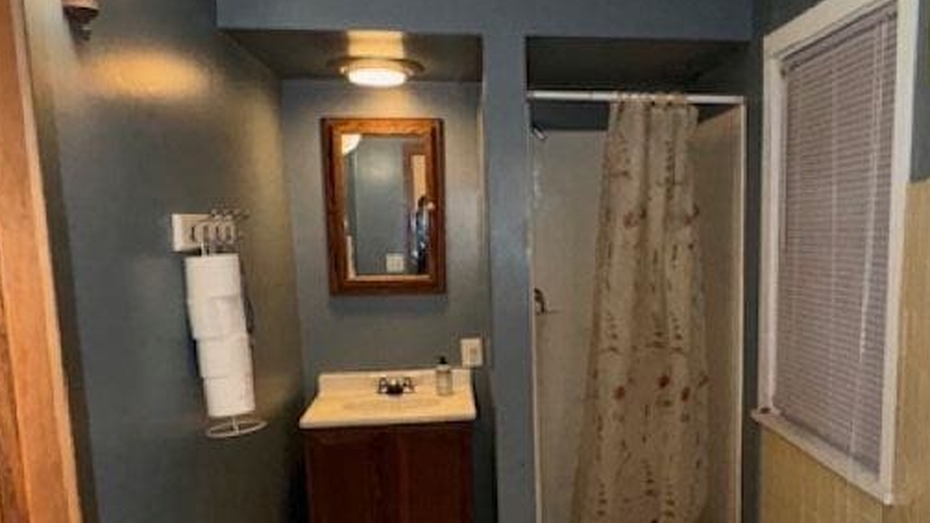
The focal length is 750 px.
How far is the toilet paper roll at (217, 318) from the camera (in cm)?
190.1
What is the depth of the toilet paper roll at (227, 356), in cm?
192.0
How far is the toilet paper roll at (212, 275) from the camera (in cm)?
189.5
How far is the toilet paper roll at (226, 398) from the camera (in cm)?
193.5
